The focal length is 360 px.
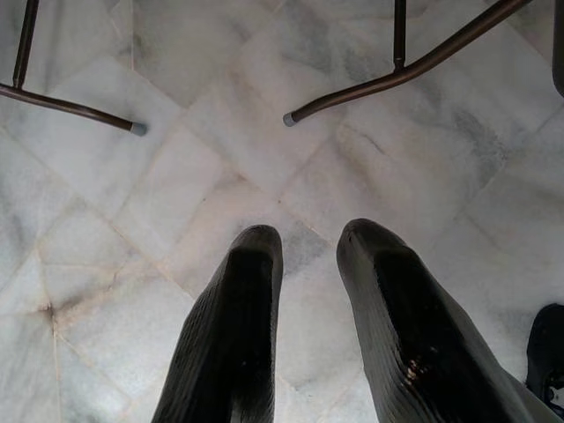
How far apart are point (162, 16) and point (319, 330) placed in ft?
2.60

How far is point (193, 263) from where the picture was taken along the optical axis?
716 mm

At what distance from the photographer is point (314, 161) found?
2.328ft

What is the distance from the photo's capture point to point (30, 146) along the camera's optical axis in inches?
32.91

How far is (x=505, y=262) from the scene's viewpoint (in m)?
0.63

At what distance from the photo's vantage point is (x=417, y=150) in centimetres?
68.4

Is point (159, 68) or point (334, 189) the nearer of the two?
point (334, 189)

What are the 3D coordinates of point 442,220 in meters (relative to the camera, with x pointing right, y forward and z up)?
(0.290, 0.658, -0.018)

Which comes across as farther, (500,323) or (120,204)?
(120,204)

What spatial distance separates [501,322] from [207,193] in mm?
593

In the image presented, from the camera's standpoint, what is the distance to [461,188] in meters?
0.66

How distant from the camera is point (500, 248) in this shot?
636 millimetres

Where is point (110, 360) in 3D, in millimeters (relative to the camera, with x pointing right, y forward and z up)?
(-350, 714, -301)

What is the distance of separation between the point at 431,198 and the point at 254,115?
38.8 centimetres

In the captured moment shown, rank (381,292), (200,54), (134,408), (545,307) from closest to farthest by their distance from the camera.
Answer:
(381,292), (545,307), (134,408), (200,54)

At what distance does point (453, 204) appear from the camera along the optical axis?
2.164 feet

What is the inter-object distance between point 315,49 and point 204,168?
1.123 ft

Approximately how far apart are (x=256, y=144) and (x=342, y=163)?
177mm

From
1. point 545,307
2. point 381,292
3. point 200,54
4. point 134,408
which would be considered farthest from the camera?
point 200,54

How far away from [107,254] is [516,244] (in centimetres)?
79.3

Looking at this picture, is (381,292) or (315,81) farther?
(315,81)

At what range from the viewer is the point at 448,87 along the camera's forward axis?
69.2 centimetres

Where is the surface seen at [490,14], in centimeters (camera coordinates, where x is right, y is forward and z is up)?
(23.6, 41.1, 22.6)
